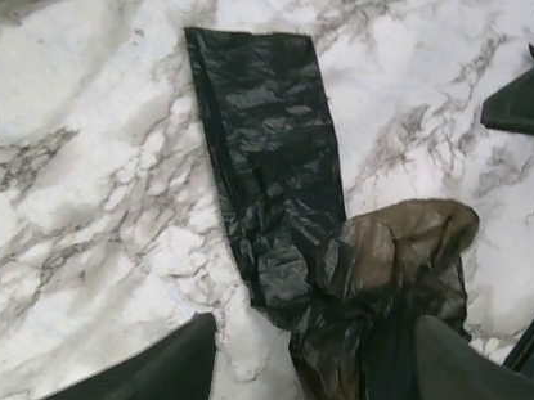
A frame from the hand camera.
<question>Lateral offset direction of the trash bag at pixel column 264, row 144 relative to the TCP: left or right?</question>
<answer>Left, no doubt.</answer>
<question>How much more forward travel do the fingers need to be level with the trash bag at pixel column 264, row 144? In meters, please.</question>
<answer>Approximately 0.267 meters.</answer>
